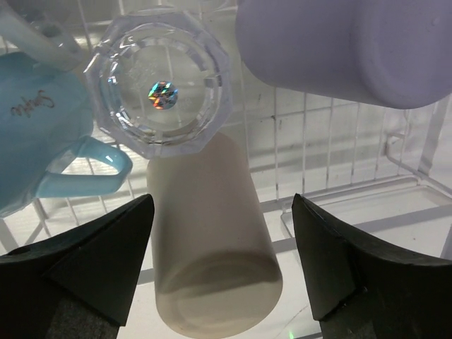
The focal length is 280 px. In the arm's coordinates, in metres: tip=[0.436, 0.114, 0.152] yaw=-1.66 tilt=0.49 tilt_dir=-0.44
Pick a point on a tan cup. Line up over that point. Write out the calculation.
Tan cup: pixel (212, 247)
Spot straight below the gripper: (221, 202)
Gap right in the picture ~ -0.009 m
Gap up in the picture ~ -0.003 m
Picture right, in the arm's axes = (cos(yaw), sin(yaw)) = (cos(-1.66), sin(-1.66)) = (-0.089, -0.996)
Picture up, in the arm's axes = (-sin(yaw), cos(yaw)) = (0.996, -0.089)
Move = gap right * picture right + gap up * picture up = -0.009 * (-0.089, -0.996) + (-0.003) * (0.996, -0.089) = (-0.002, 0.009) m
Goal = tip + move = (0.436, 0.114) + (-0.002, 0.009) = (0.434, 0.123) m
Distance to move = sqrt((-0.002)**2 + 0.009**2) = 0.009 m
Already lined up (within 0.02 m)? 0.009 < 0.02, so yes
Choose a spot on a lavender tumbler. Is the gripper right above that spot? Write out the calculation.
Lavender tumbler: pixel (353, 49)
Spot straight below the gripper: (221, 202)
Gap right in the picture ~ 0.040 m
Gap up in the picture ~ 0.077 m
Picture right, in the arm's axes = (cos(yaw), sin(yaw)) = (cos(-1.66), sin(-1.66)) = (-0.089, -0.996)
Picture up, in the arm's axes = (-sin(yaw), cos(yaw)) = (0.996, -0.089)
Move = gap right * picture right + gap up * picture up = 0.040 * (-0.089, -0.996) + 0.077 * (0.996, -0.089) = (0.073, -0.047) m
Goal = tip + move = (0.436, 0.114) + (0.073, -0.047) = (0.509, 0.067) m
Distance to move = sqrt(0.073**2 + (-0.047)**2) = 0.087 m
Lined up (within 0.02 m)? 0.087 >= 0.02, so no
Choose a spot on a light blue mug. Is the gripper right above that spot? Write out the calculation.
Light blue mug: pixel (35, 141)
Spot straight below the gripper: (221, 202)
Gap right in the picture ~ -0.085 m
Gap up in the picture ~ 0.038 m
Picture right, in the arm's axes = (cos(yaw), sin(yaw)) = (cos(-1.66), sin(-1.66)) = (-0.089, -0.996)
Picture up, in the arm's axes = (-sin(yaw), cos(yaw)) = (0.996, -0.089)
Move = gap right * picture right + gap up * picture up = -0.085 * (-0.089, -0.996) + 0.038 * (0.996, -0.089) = (0.045, 0.081) m
Goal = tip + move = (0.436, 0.114) + (0.045, 0.081) = (0.481, 0.195) m
Distance to move = sqrt(0.045**2 + 0.081**2) = 0.093 m
Lined up (within 0.02 m)? 0.093 >= 0.02, so no
